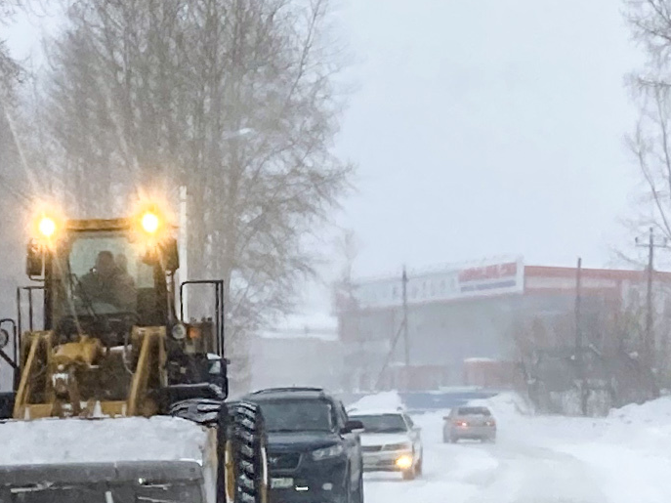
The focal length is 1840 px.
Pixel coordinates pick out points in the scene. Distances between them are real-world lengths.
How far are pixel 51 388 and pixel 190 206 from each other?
105 feet

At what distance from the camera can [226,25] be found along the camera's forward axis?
49978 mm

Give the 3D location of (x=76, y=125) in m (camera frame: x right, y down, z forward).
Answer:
(-7.17, -3.50, 50.57)

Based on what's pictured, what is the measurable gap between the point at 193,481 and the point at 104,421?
3.08 feet

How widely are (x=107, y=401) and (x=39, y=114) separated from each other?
131 feet

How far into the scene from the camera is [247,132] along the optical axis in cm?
4828

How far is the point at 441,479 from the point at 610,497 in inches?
295

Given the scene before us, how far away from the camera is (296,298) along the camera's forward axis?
5456 centimetres

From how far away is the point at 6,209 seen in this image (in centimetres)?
6133

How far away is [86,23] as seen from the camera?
49302mm

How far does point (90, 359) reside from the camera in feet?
53.3

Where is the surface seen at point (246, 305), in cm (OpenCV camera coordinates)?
(-258, 156, 5330)

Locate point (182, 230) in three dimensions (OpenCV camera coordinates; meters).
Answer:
(-1.50, -0.21, 17.94)

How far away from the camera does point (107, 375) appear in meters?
16.5

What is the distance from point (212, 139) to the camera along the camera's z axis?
1950 inches

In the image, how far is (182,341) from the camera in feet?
55.6

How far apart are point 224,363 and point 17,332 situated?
2328 millimetres
